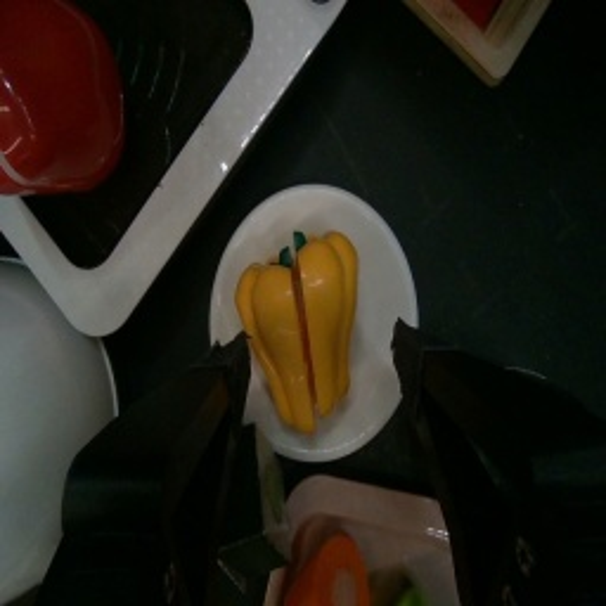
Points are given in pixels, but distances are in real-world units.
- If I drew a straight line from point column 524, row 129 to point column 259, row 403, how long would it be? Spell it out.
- Fifteen centimetres
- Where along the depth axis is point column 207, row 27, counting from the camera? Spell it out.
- Fifteen centimetres
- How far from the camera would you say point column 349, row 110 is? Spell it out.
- Seventeen centimetres
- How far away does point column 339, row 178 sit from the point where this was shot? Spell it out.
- Seventeen centimetres
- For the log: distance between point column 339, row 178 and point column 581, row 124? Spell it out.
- Eleven centimetres
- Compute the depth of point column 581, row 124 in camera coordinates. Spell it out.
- Sixteen centimetres
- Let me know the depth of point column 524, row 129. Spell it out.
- Sixteen centimetres
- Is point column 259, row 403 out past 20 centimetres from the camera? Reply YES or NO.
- NO
